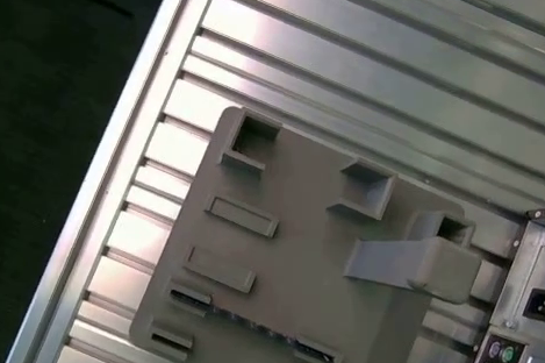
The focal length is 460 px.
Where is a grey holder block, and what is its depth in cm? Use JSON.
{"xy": [435, 267], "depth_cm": 23.5}
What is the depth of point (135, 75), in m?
0.384
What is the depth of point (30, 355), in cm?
37.7
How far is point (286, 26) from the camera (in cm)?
38.7
